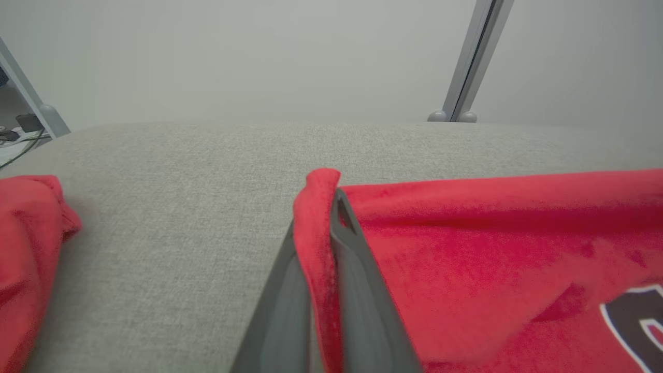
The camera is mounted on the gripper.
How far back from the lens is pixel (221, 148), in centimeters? 24.4cm
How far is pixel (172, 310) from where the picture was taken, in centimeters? 12.5cm
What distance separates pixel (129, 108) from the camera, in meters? 0.615m
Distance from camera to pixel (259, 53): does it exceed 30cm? yes
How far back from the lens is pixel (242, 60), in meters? 0.522m
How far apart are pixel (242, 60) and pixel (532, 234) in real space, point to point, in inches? 22.0in
